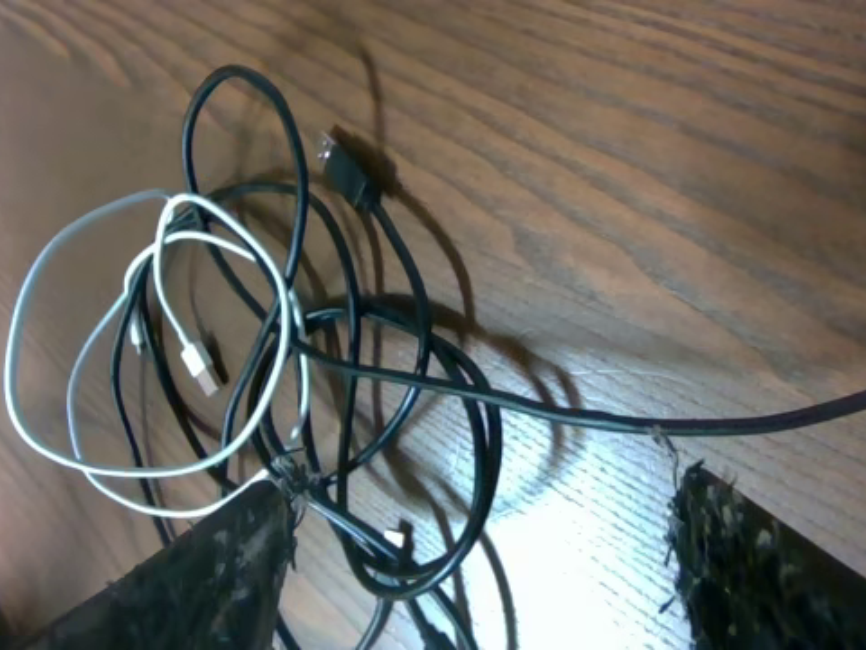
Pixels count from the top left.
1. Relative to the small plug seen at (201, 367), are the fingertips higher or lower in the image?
lower
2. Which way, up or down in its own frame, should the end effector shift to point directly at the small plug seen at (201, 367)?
down
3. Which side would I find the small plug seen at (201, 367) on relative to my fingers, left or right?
left
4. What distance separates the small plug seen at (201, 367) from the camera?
0.288 meters
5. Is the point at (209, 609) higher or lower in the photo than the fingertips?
lower
